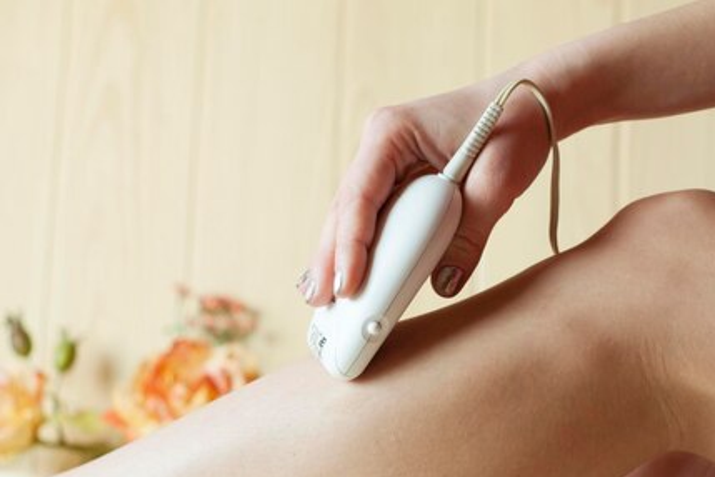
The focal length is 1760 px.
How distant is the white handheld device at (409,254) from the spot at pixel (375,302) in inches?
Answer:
1.2
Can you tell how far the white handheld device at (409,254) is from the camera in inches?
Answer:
36.5
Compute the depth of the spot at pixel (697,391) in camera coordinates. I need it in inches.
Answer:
37.1
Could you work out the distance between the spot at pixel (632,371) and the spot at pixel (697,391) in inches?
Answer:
1.4
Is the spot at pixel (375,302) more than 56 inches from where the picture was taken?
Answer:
No
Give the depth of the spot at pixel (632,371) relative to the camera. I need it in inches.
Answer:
37.0
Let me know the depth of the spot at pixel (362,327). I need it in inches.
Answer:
36.2
